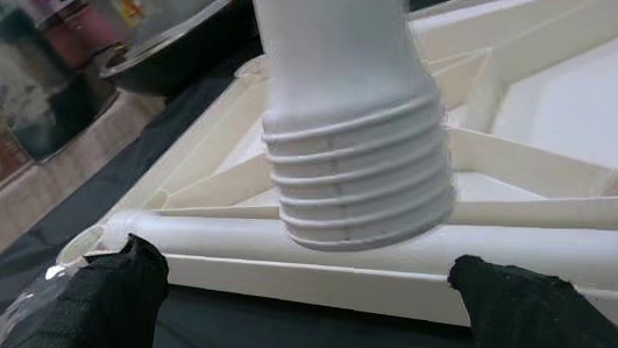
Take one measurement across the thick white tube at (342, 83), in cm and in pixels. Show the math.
Actual size ≈ 4.0 cm
Edge pixels: (270, 93), (425, 73)
Apparent size = √((425 − 270)² + (93 − 73)²) = 156 px
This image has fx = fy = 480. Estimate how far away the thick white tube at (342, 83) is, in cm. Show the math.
Distance from the camera = focal length × actual size ÷ apparent size = 480 × 4.0 ÷ 156 = 12.3 cm
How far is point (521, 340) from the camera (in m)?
0.077
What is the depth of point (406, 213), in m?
0.117
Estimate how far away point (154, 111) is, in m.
0.954
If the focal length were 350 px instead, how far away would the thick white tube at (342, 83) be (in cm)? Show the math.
Distance from the camera = focal length × actual size ÷ apparent size = 350 × 4.0 ÷ 156 = 9.0 cm
